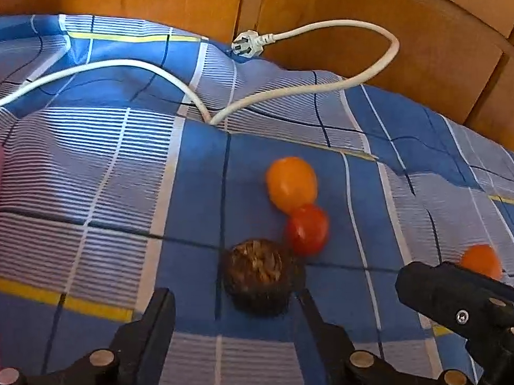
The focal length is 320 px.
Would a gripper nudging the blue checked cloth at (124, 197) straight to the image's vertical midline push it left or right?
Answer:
right
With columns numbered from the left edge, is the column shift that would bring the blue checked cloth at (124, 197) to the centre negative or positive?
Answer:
positive
